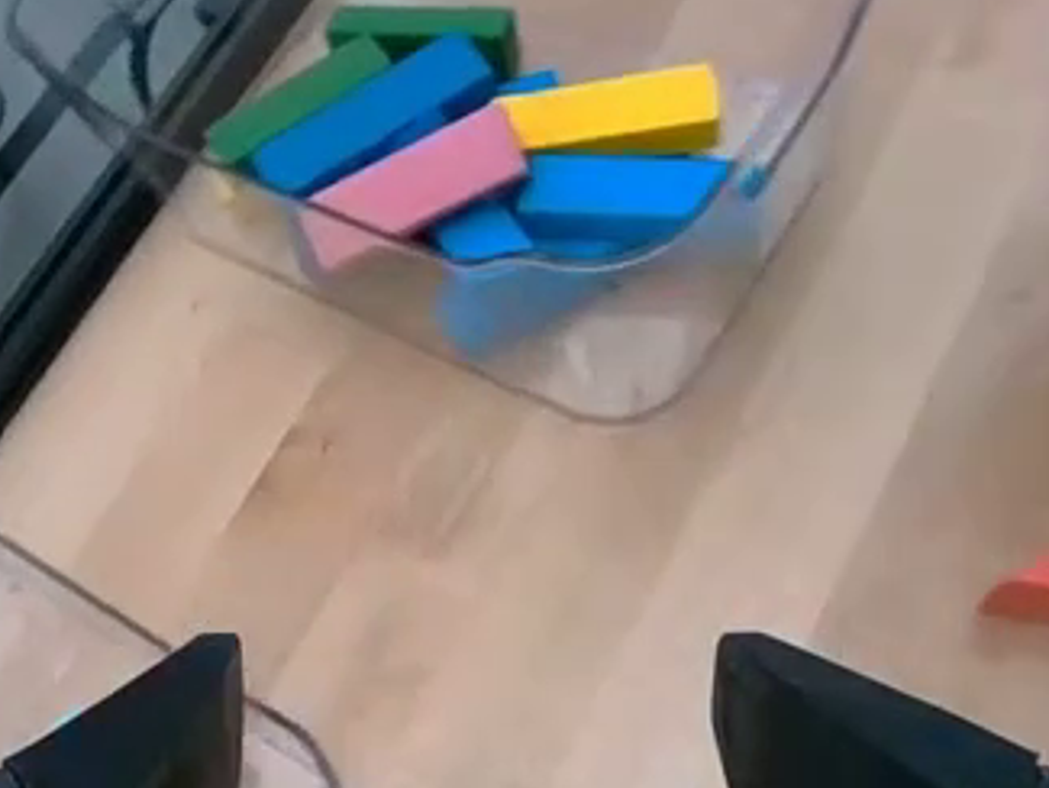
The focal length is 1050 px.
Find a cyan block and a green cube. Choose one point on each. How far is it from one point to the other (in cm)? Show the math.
Cyan block: pixel (611, 198), depth ≈ 34.6 cm
Green cube: pixel (405, 30), depth ≈ 40.6 cm
Difference in the image plane ≈ 10.7 cm
Depth difference = 40.6 - 34.6 = 6.0 cm
Total distance = sqrt(difference in the image plane^2 + depth difference^2) = sqrt(10.7^2 + 6.0^2) = 12.3 cm
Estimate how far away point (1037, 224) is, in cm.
33.6
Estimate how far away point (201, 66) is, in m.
0.444
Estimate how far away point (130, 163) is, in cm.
42.4
